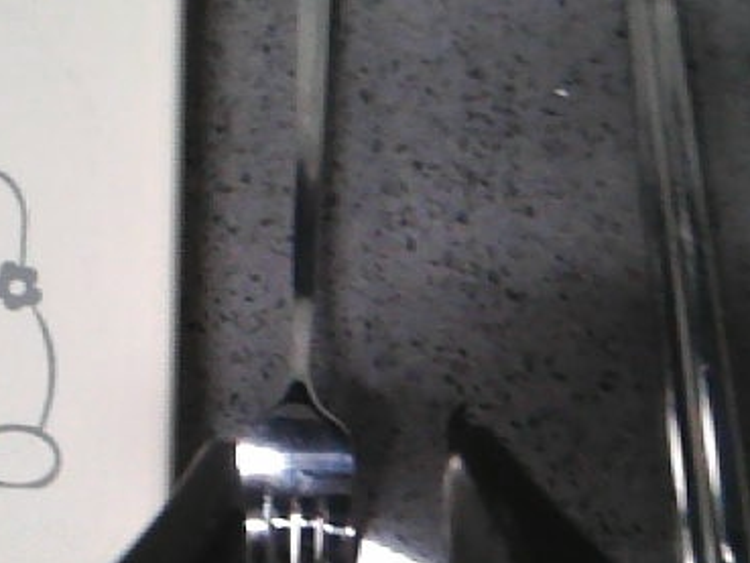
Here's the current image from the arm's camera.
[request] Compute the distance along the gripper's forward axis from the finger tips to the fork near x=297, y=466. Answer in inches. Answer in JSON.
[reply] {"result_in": 3.0}
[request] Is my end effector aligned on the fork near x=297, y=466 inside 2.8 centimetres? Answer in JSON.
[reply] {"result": false}
